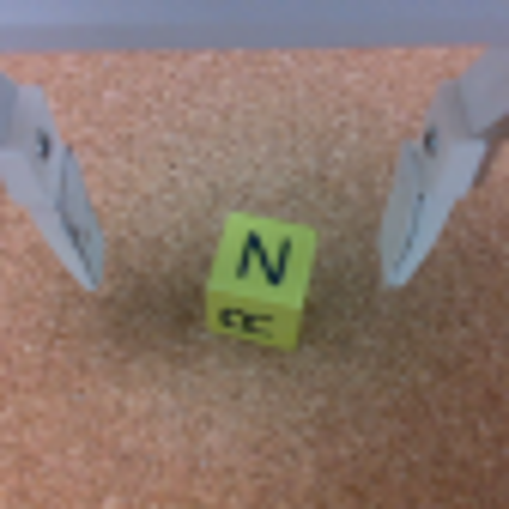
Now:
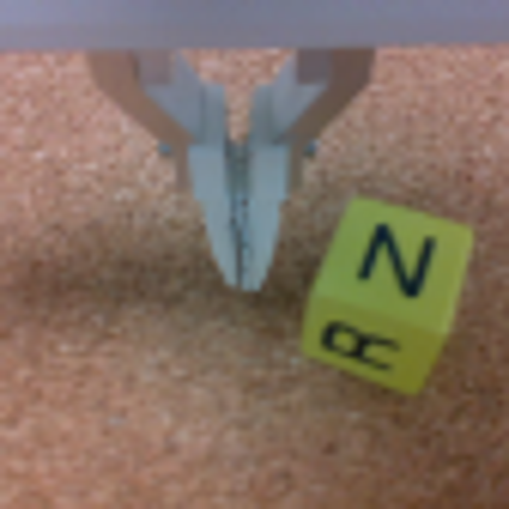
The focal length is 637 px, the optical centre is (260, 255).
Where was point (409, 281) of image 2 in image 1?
[274, 273]
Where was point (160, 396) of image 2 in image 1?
[108, 376]
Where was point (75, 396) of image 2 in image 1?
[44, 385]
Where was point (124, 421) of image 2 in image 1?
[84, 397]
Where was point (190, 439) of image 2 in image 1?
[135, 403]
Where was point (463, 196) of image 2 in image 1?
[321, 192]
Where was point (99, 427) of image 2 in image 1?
[66, 404]
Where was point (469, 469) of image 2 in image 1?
[330, 394]
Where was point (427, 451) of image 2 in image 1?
[302, 386]
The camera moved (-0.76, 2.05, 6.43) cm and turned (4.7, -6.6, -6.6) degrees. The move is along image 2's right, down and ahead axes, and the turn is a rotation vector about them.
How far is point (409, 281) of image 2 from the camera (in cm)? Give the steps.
Match in image 1: (274, 273)
Lens distortion: small
With the camera's turn undone = (274, 273) rotated by (-4.7, 6.6, 6.6) degrees = (343, 332)
Shift in x = 343 − 409 = -66 px
Pixels from centre = 343 − 260 = 83 px
Depth = (focal length × move right − pixels from centre × move ahead) / shift = (637 × (-0.76) − 83 × 6.43) / (-66) = (-484.12 − 533.69) / (-66) = -1017.81 / (-66) = 15.4 cm
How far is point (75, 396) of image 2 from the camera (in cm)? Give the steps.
Match in image 1: (44, 385)
Lens distortion: small
With the camera's turn undone = (44, 385) rotated by (-4.7, 6.6, 6.6) degrees = (104, 414)
Shift in x = 104 − 75 = 29 px
Pixels from centre = 104 − 260 = -156 px
Depth = (focal length × move right − pixels from centre × move ahead) / shift = (637 × (-0.76) − (-156) × 6.43) / 29 = (-484.12 − (-1003.08)) / 29 = 518.96 / 29 = 17.9 cm
